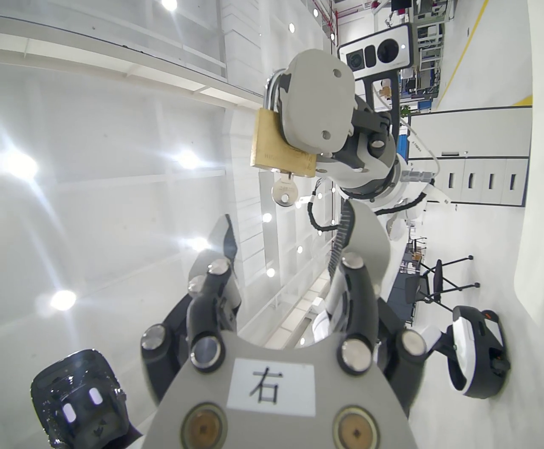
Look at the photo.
pixel (457, 21)–the lock at (280, 145) distance = 5.55 m
distance from camera to pixel (457, 21) = 3.16 m
camera depth of the lock at (280, 145) = 0.12 m
